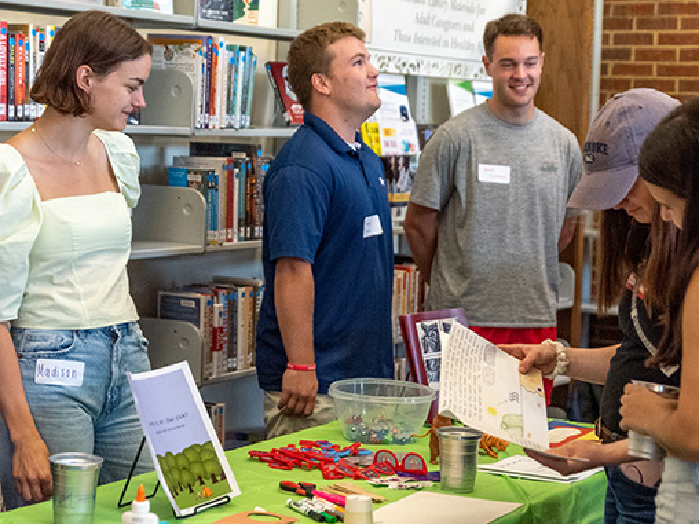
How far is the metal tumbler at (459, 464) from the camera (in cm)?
201.2
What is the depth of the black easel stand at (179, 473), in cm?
186.8
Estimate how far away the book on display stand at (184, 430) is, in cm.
183.1
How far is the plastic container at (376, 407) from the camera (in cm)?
230.9
